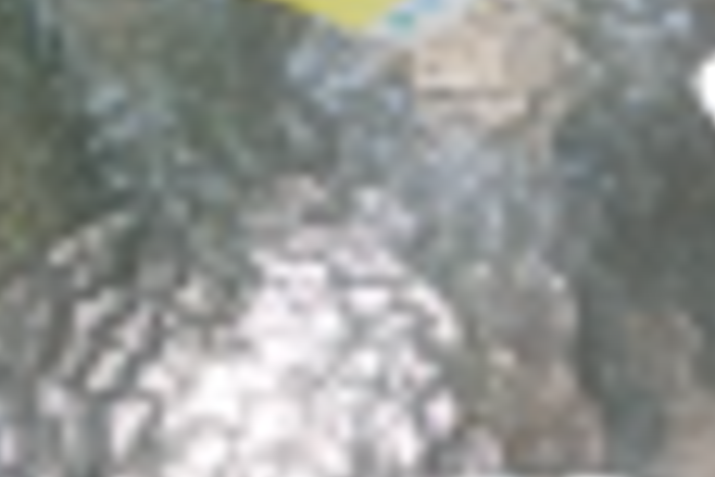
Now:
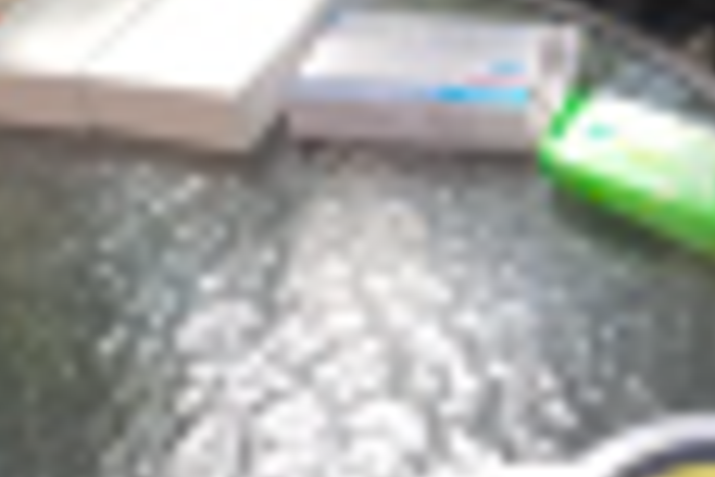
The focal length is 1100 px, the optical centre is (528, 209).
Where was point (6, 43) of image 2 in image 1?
out of view
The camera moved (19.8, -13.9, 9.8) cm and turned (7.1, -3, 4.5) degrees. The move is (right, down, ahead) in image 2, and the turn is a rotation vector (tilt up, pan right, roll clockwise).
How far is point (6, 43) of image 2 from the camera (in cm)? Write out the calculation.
Match in image 1: out of view, so can't triangulate
Depth ≈ 43.6 cm
